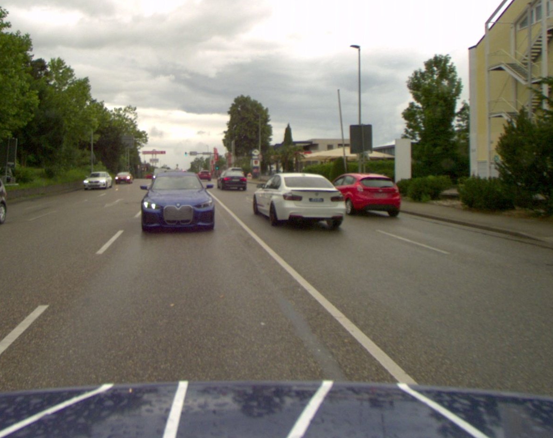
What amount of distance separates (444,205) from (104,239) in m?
14.3

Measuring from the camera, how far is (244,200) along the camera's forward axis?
68.8ft

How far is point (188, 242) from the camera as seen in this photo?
944cm

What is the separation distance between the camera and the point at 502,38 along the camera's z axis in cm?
3314

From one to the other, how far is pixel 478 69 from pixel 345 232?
30603 mm

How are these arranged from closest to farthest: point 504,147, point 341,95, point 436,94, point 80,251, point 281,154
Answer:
point 80,251 → point 504,147 → point 341,95 → point 436,94 → point 281,154

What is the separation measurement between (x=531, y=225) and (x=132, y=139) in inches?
2247

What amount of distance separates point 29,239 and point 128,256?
3665 millimetres

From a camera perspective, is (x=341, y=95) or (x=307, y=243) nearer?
(x=307, y=243)

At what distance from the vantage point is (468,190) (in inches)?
683

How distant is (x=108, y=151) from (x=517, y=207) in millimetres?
53366

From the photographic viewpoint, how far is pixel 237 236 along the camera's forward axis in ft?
34.1

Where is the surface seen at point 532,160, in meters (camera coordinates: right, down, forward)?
(6.72, -1.72, 13.52)

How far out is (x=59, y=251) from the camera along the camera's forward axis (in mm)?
8269

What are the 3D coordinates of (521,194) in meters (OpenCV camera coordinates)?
(6.89, -0.84, 14.52)

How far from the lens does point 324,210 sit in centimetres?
1000

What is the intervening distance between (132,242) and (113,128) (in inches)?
2037

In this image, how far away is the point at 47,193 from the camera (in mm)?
24457

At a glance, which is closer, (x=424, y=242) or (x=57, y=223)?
(x=424, y=242)

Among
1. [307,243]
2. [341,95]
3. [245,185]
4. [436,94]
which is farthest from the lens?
[436,94]

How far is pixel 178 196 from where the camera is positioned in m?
10.9

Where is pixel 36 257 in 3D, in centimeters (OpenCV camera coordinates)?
(-474, 79, 769)

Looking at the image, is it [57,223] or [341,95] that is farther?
[341,95]
